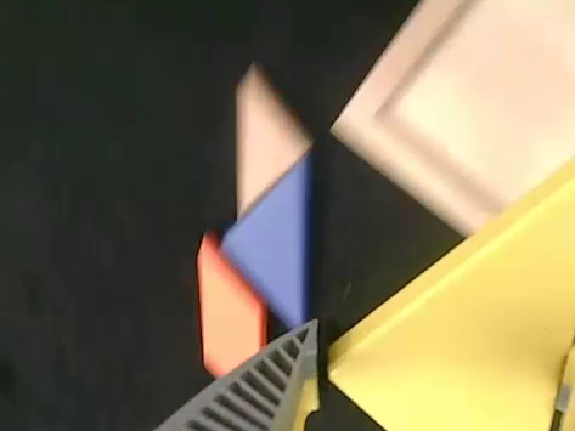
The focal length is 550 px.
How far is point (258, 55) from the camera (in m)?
0.198
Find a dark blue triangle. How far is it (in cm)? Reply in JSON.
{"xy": [277, 247], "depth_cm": 20.9}
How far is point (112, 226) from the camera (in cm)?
23.2
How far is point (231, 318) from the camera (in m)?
0.223
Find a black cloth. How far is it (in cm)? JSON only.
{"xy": [89, 113], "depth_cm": 22.0}
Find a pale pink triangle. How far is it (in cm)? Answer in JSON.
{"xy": [266, 125], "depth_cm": 20.1}
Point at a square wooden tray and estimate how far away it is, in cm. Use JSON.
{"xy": [399, 139], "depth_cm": 19.3}
